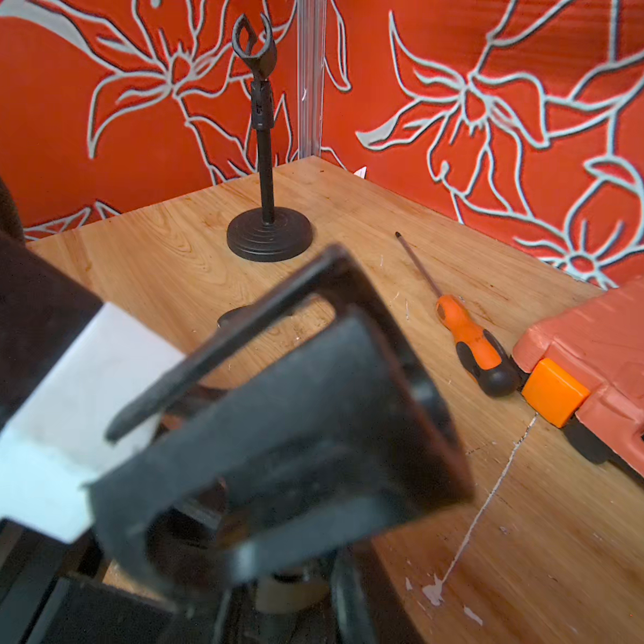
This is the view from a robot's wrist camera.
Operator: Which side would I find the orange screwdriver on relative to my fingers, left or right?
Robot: Right.
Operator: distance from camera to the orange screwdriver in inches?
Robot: 11.4 inches from the camera.
